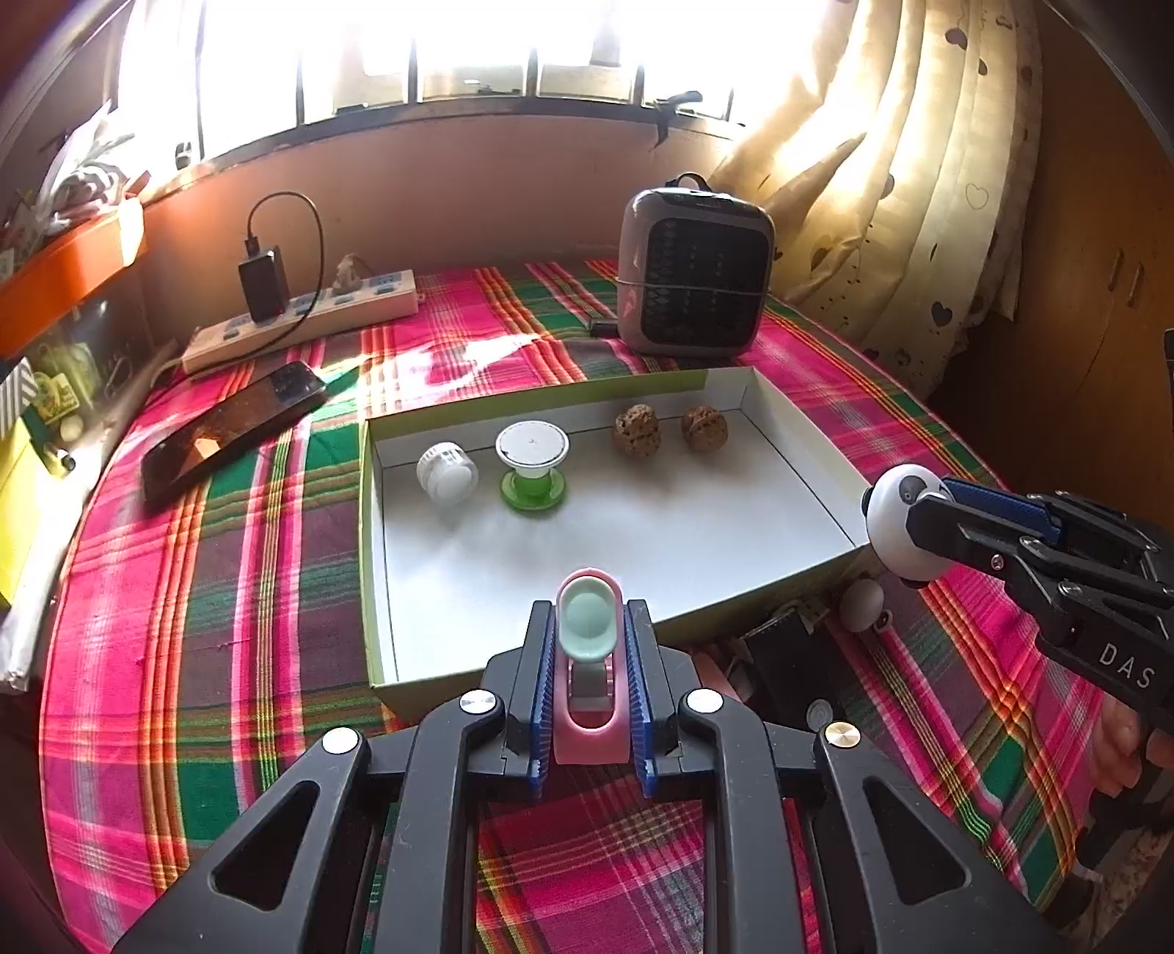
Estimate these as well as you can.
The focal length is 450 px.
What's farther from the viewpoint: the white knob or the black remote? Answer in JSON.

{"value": "white knob"}

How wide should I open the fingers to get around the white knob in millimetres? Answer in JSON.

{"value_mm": 26}

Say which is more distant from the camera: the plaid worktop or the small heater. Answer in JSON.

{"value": "small heater"}

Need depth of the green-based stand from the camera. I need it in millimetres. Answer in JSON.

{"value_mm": 199}

